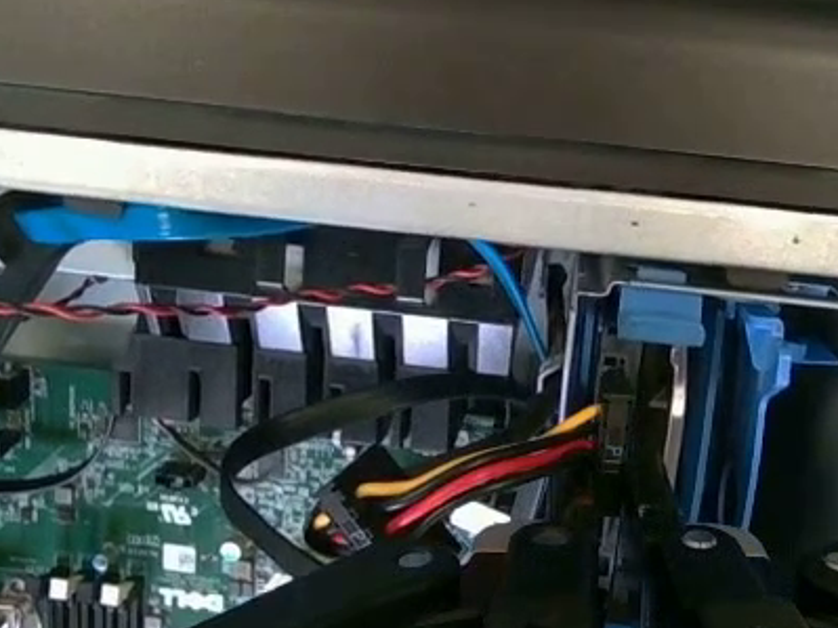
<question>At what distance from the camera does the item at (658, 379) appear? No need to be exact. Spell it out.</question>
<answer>seventeen centimetres</answer>
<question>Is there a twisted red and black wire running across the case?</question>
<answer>Yes, a twisted red and black wire runs across the left side.</answer>
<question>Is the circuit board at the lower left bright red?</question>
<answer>No, the circuit board is green.</answer>
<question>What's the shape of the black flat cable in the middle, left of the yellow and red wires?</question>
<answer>A curved loop</answer>
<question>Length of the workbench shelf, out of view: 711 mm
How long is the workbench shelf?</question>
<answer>711 mm</answer>
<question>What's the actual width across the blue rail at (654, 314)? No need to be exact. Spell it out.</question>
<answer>one centimetre</answer>
